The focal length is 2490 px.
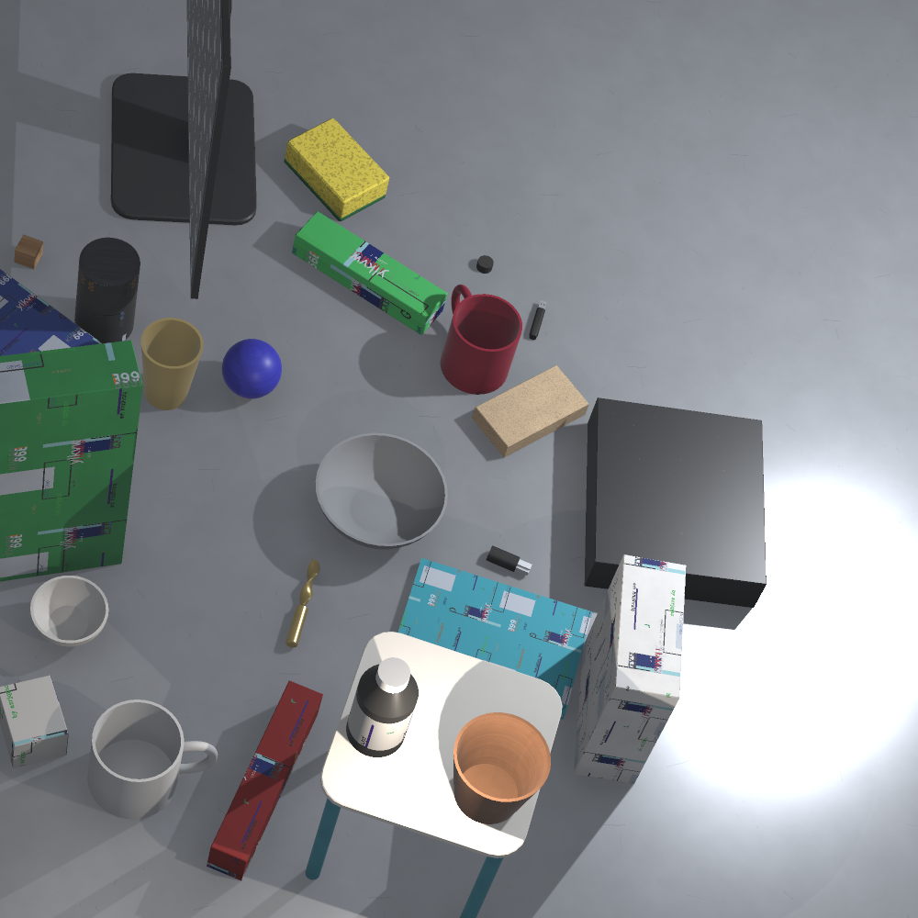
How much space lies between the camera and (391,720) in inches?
89.93

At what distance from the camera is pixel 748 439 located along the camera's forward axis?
2.815m

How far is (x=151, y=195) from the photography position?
2912 millimetres

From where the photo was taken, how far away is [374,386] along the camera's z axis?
111.45 inches

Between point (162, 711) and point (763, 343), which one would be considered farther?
point (763, 343)

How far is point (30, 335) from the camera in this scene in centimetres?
272.7

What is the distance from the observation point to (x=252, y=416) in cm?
278.0

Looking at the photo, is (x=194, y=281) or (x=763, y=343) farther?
(x=763, y=343)

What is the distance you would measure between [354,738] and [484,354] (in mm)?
600

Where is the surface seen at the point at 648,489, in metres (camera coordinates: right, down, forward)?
(0.209, 0.034, 2.754)

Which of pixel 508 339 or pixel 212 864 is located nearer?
pixel 212 864

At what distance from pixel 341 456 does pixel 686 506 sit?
384mm

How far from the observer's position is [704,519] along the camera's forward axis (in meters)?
2.746

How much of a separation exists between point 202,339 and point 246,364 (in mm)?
62

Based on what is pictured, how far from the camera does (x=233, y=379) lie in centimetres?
274.9

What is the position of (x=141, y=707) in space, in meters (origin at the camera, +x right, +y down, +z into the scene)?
(-0.315, 0.247, 2.478)

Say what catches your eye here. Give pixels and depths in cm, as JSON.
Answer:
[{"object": "cup", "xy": [498, 766], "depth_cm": 235.9}, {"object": "bowl", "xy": [381, 490], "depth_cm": 275.1}]

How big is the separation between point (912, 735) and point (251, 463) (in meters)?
0.780
